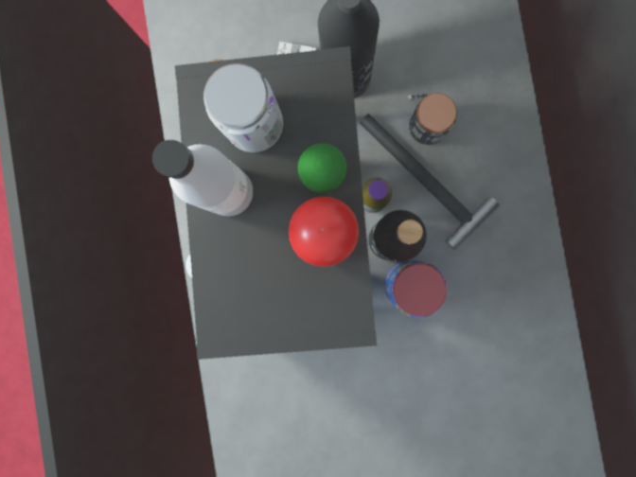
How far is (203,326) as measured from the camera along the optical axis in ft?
2.199

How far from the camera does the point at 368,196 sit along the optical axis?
2.912ft

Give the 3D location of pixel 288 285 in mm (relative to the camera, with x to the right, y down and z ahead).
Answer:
(-36, 57, 668)

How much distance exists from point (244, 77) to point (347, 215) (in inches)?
7.16

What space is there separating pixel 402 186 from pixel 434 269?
206 mm

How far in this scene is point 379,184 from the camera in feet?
2.842

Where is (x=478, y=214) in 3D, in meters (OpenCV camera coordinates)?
(0.280, -0.042, 0.968)

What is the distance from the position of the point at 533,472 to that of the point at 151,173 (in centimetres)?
125.5

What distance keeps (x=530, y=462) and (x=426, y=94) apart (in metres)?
0.678

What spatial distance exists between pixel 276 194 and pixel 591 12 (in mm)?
702

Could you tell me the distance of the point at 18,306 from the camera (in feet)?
6.425

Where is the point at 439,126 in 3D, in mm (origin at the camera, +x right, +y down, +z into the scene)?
(198, -183, 903)

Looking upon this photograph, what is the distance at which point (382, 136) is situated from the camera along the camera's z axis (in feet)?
3.216

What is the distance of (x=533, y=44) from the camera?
124.5 centimetres

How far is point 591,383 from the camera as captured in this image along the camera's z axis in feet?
4.057

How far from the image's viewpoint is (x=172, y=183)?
521 mm

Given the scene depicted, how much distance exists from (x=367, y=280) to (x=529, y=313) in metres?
0.457

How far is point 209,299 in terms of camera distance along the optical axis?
26.42 inches
